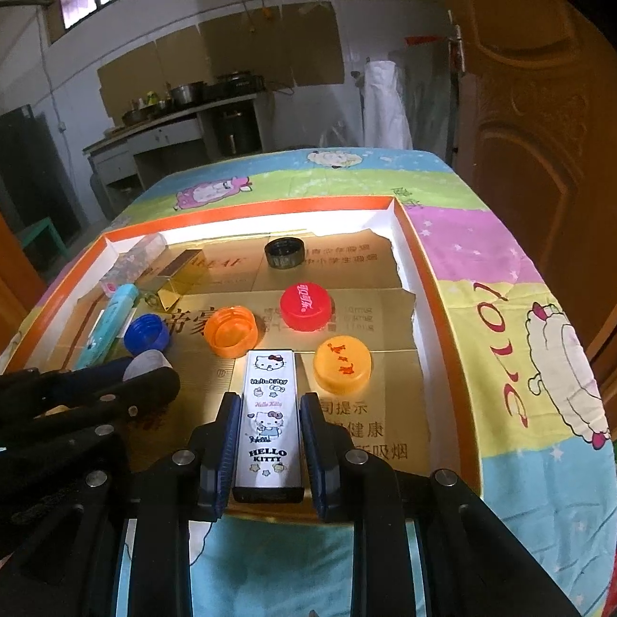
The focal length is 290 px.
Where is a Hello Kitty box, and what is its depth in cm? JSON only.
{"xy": [268, 453], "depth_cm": 10.4}
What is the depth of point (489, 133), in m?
0.516
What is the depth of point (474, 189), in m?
0.711
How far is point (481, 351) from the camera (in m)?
0.142
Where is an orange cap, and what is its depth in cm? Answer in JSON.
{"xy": [342, 363], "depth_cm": 13.9}
